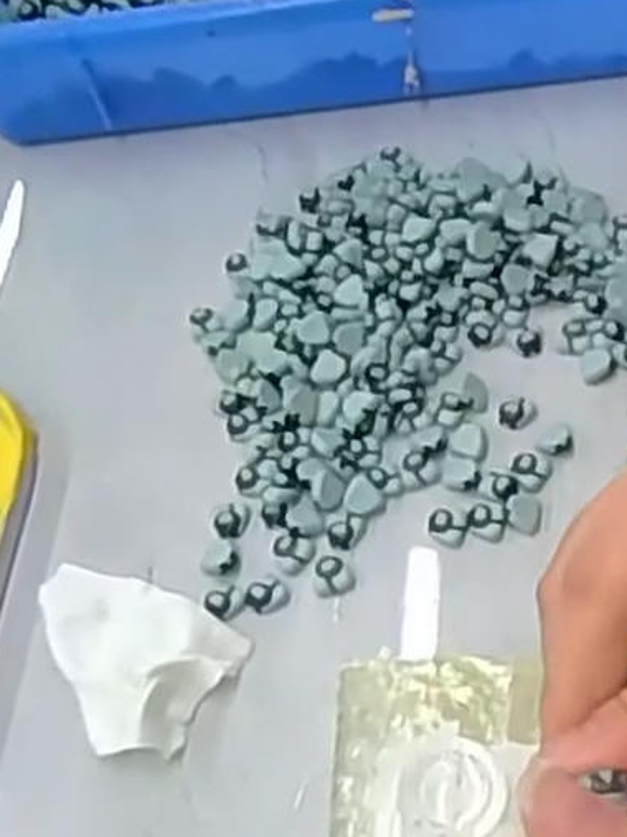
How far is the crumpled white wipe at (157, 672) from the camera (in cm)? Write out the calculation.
Endpoints: (48, 645), (250, 645)
True span ≈ 6.1 cm
Apparent span = 250 − 48 = 202 px
Focal length ≈ 1210 px
Depth = focal length × true span / apparent span = 1210 × 6.1 / 202 = 36.5 cm
